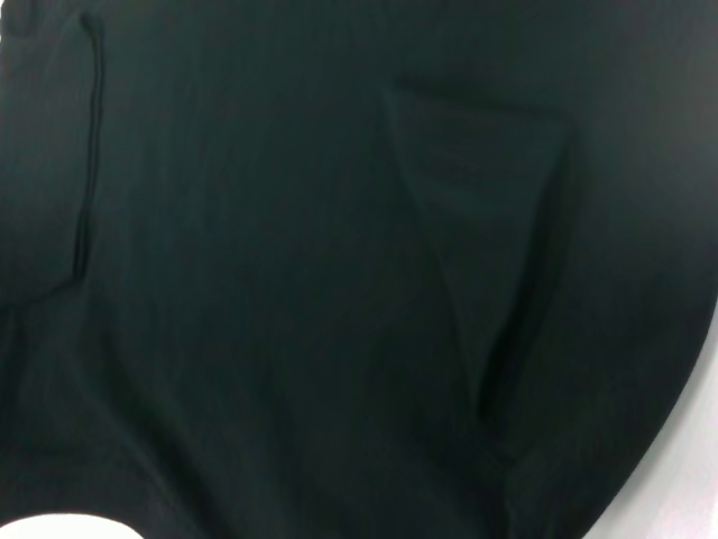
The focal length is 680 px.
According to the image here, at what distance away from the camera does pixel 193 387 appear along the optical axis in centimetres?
30.8

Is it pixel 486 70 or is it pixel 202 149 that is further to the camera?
pixel 202 149

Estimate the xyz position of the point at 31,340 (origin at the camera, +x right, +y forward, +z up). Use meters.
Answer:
(-0.187, 0.383, -0.039)

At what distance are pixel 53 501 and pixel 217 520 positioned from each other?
11.7 cm

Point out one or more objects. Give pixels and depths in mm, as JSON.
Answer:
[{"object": "black shirt", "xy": [338, 282], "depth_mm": 277}]

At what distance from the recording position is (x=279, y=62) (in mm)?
330

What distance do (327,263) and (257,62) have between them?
0.400 feet

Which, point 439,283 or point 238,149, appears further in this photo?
point 238,149

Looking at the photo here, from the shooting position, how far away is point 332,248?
28.3cm

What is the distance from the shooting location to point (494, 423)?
9.05 inches

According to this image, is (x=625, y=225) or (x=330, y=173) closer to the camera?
(x=625, y=225)

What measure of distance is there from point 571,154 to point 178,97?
0.224 m

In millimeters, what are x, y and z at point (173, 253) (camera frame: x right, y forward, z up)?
(-96, 339, 9)

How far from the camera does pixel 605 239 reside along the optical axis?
0.736 ft

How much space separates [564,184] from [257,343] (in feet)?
0.470

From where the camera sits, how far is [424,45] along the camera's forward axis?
0.925 feet

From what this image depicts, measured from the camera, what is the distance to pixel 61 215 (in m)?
0.402

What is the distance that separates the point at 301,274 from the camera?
0.947 feet
